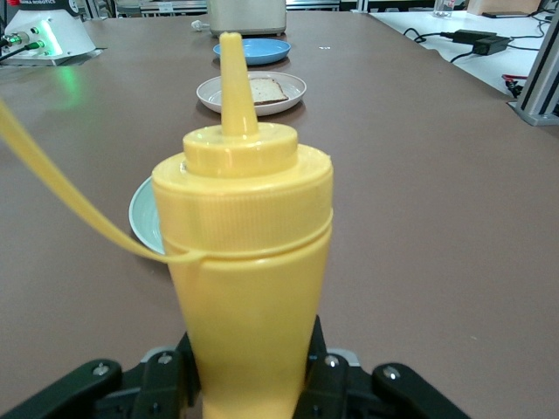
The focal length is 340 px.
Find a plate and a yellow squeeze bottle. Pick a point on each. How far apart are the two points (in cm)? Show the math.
Plate: pixel (208, 92), depth ~ 62.6 cm
Yellow squeeze bottle: pixel (243, 200), depth ~ 8.0 cm
Offset across the image ~ 25.3 cm
Depth offset = 62.6 - 8.0 = 54.6 cm
Total distance = sqrt(offset across the image**2 + depth offset**2) = sqrt(25.3**2 + 54.6**2) = 60.2 cm
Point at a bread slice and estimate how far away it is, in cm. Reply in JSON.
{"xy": [266, 91], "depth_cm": 61.8}
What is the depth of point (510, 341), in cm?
24.0
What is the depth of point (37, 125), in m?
0.559
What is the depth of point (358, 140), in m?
0.495
